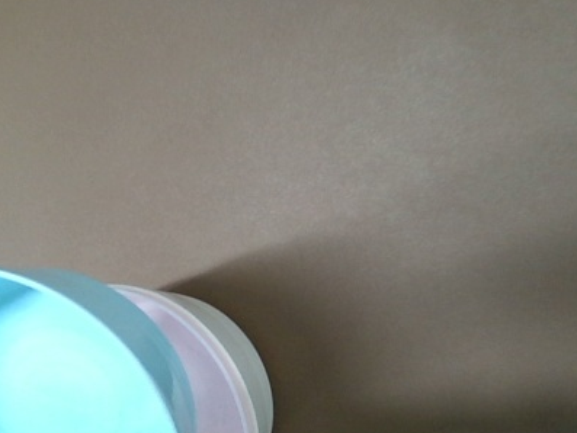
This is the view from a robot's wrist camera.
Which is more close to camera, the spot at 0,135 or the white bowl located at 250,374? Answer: white bowl located at 250,374
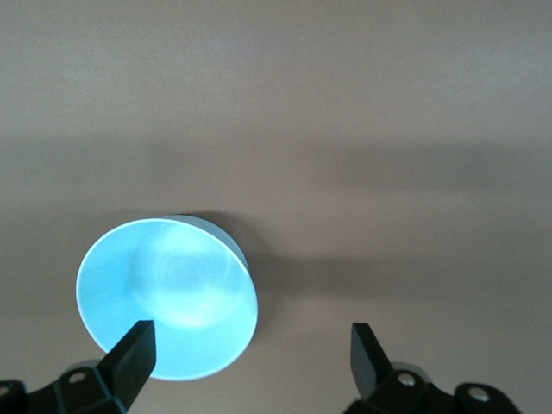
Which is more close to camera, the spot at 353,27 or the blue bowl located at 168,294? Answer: spot at 353,27
